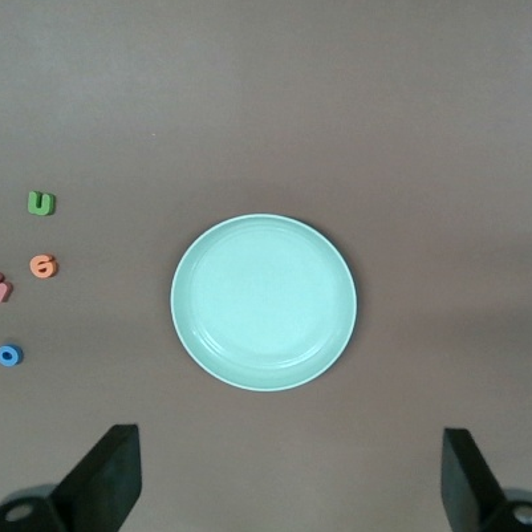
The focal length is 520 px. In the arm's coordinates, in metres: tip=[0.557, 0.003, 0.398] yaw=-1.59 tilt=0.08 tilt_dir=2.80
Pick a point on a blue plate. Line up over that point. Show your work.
Blue plate: at (263, 293)
Where the gripper would land: (325, 240)
Offset right in the picture ~ -0.070 m
Offset up in the picture ~ -0.063 m
Picture right, in the arm's axes = (cos(yaw), sin(yaw)) = (cos(-1.59), sin(-1.59)) = (-0.019, -1.000)
Picture up, in the arm's axes = (-sin(yaw), cos(yaw)) = (1.000, -0.019)
Move = offset right * picture right + offset up * picture up = -0.070 * (-0.019, -1.000) + (-0.063) * (1.000, -0.019) = (-0.062, 0.071) m
Target = tip + move = (0.557, 0.003) + (-0.062, 0.071) = (0.495, 0.074) m
Distance to move = sqrt((-0.062)**2 + 0.071**2) = 0.094 m
Lined up already (within 0.02 m)? 0.094 >= 0.02, so no
